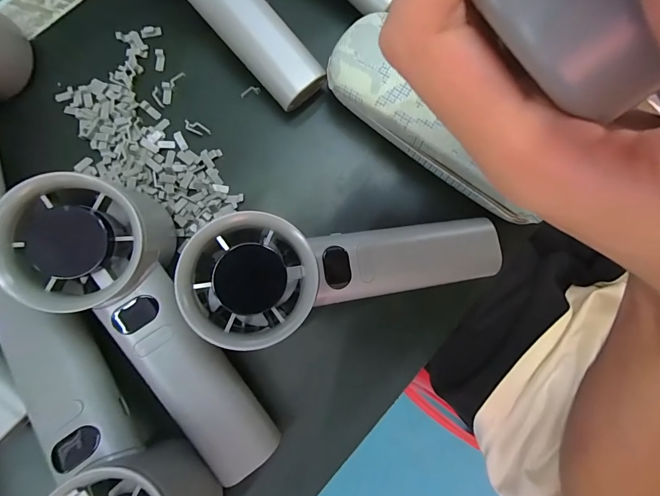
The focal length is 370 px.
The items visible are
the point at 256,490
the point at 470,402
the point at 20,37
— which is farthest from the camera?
the point at 470,402

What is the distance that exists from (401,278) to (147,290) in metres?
0.121

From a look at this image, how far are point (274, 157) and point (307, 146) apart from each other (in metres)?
0.022

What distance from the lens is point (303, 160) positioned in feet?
0.752

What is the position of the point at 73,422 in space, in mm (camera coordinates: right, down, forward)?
(-110, 75, 173)

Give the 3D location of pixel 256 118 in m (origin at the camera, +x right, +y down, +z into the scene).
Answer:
(-0.046, -0.081, 0.229)

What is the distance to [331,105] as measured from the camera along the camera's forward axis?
228 mm

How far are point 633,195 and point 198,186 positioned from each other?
205mm

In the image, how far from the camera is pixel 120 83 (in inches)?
8.88

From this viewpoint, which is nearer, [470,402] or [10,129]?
[10,129]

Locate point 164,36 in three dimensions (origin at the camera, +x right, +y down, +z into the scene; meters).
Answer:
(-0.103, -0.133, 0.230)

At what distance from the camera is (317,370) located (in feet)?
0.718

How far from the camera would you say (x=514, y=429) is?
1.067 ft

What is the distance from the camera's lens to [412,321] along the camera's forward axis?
0.700 feet

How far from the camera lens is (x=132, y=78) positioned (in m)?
0.227

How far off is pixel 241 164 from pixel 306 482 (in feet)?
0.599

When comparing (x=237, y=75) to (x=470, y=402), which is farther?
(x=470, y=402)

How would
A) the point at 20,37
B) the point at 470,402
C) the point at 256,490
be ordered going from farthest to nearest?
the point at 470,402 > the point at 20,37 > the point at 256,490

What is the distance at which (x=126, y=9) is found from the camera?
0.762 feet

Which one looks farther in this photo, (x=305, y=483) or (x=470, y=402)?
(x=470, y=402)

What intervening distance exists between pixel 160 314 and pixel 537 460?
1.063 ft

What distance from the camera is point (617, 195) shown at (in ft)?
0.233

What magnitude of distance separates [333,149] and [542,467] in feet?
1.023
